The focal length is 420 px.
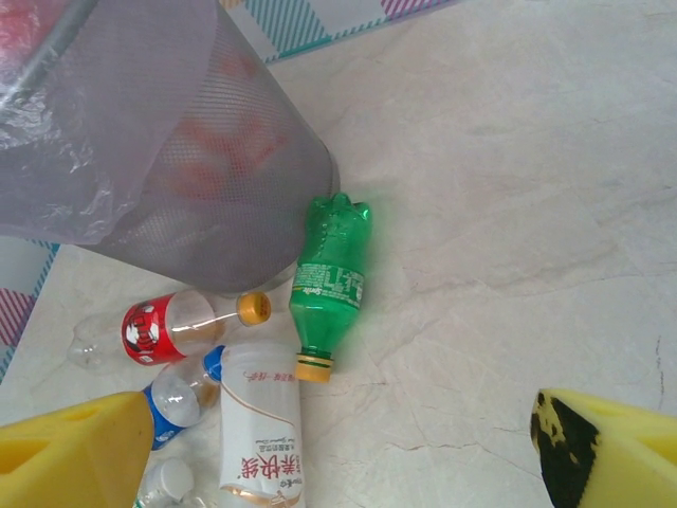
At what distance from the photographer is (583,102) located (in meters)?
0.352

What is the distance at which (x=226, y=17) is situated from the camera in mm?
305

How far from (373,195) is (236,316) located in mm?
186

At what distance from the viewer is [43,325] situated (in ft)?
2.075

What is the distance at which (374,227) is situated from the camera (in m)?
0.405

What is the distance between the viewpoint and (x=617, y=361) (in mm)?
271

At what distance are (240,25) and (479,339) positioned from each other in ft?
1.762

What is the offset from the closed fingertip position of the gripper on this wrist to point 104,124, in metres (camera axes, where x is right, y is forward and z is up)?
(-0.125, 0.130, 0.106)

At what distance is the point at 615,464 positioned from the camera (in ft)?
0.219

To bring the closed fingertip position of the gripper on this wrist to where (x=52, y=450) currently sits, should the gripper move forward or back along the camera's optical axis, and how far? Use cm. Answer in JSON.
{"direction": "back", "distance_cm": 2.7}

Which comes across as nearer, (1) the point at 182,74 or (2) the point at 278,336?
(1) the point at 182,74

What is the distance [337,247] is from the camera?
13.93 inches

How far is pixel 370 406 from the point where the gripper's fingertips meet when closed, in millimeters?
263

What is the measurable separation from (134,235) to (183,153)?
0.233 ft

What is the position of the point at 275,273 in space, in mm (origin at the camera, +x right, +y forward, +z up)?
(-58, 413, -18)

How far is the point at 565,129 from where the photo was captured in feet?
1.146

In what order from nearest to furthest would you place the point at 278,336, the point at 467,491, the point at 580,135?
the point at 467,491, the point at 580,135, the point at 278,336

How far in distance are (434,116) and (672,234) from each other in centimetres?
22.9

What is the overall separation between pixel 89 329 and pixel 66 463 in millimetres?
452

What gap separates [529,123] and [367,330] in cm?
23.4

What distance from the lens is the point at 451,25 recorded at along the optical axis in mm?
461

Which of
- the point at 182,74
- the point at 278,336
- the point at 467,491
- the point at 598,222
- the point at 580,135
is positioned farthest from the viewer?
the point at 278,336

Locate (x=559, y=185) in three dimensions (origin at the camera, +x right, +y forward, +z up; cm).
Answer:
(18.3, 33.4, 5.6)

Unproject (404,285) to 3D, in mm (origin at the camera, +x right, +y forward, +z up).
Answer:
(63, 366, -26)

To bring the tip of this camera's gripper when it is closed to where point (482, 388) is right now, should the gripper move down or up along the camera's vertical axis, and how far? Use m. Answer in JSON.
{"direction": "down", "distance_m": 0.063}

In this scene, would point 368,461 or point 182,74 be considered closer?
point 182,74

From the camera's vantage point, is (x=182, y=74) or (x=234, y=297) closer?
(x=182, y=74)
